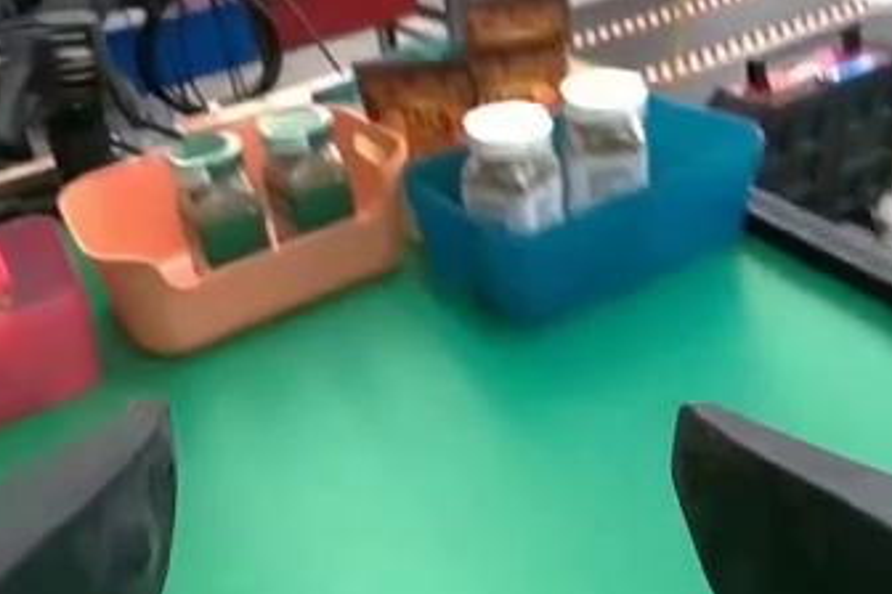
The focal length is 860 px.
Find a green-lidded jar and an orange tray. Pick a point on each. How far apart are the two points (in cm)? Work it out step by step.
Green-lidded jar: pixel (219, 194), depth ~ 48.6 cm
Orange tray: pixel (184, 308), depth ~ 48.9 cm
Difference across the image ~ 6.7 cm
Depth difference = 48.9 - 48.6 = 0.3 cm
Total distance = sqrt(difference across the image**2 + depth difference**2) = sqrt(6.7**2 + 0.3**2) = 6.7 cm
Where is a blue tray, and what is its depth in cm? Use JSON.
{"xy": [537, 274], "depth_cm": 45.5}
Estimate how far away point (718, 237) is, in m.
0.506
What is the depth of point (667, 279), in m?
0.500
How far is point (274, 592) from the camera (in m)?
0.355
